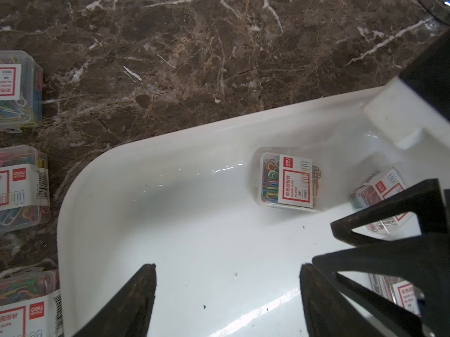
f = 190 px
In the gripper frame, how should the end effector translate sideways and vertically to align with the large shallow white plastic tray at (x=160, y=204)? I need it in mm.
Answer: Move 68 mm to the left and 31 mm down.
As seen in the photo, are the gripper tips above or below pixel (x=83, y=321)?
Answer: The gripper tips appear above pixel (x=83, y=321) in the photo.
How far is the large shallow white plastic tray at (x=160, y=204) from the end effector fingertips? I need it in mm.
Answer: About 121 mm straight-line.
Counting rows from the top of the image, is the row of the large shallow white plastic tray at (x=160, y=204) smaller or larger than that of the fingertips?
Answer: The row number is smaller for the large shallow white plastic tray at (x=160, y=204).
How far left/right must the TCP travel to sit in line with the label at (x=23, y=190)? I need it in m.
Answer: Something like 0.175 m to the left.
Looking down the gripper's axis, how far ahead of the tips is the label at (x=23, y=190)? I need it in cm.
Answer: 7.5 cm or so.
